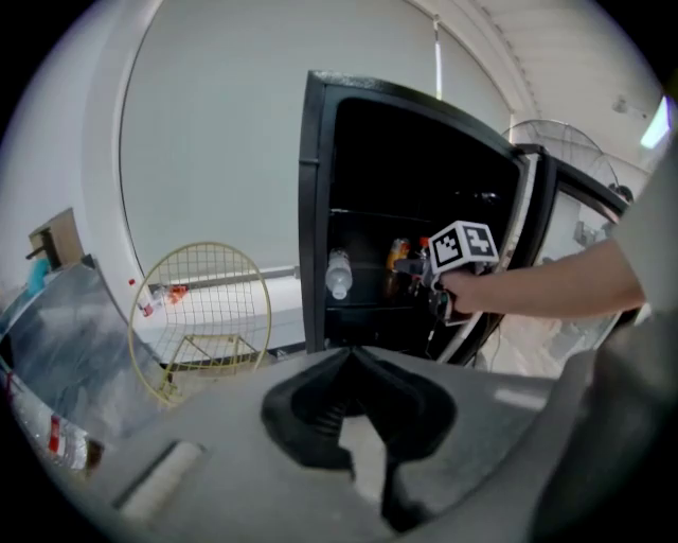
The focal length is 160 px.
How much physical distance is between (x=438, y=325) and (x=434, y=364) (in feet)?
1.248

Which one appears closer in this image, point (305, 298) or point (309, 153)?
point (309, 153)

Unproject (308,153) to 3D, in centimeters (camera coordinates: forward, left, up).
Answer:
(15.1, 3.6, 12.7)

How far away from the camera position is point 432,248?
10.00 inches

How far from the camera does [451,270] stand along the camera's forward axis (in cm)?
23.1

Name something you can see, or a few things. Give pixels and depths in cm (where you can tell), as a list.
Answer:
- yellow wire chair (202, 319)
- open fridge (319, 213): 18.4 cm

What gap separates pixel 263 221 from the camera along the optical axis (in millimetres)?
636

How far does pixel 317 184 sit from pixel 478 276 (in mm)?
262

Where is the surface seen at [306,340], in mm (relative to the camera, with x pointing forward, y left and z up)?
(283, 67, -136)

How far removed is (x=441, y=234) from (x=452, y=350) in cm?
28.5

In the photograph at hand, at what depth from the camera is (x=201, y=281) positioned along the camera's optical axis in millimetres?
638

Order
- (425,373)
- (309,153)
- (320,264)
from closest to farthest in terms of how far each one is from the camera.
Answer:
1. (425,373)
2. (309,153)
3. (320,264)

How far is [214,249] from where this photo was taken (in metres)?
0.596

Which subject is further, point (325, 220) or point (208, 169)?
point (208, 169)

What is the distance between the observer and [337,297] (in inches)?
13.76

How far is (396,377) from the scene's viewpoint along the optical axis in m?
0.065

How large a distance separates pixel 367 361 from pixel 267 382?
0.055m

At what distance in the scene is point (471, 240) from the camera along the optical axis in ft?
0.641
